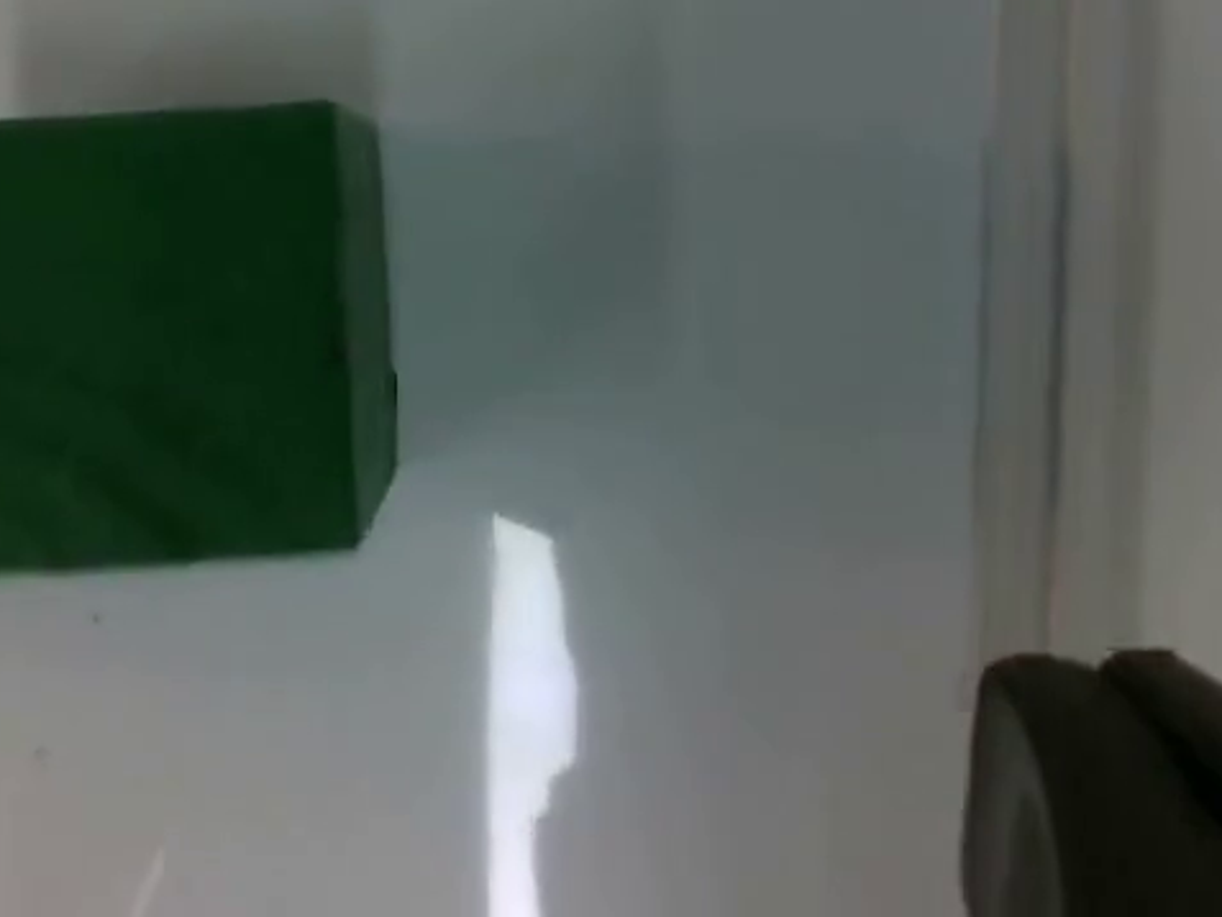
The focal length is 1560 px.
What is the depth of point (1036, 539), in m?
0.217
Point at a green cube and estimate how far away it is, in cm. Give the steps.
Pixel: (147, 359)
Endpoints: (132, 116), (159, 561)
Size in the image = √((159 − 132)² + (561 − 116)²) = 446 px
Actual size ≈ 4.9 cm
Depth = focal length × actual size ÷ size in the image = 1560 × 4.9 ÷ 446 = 17.1 cm
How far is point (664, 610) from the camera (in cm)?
21.9
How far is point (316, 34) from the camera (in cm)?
21.9
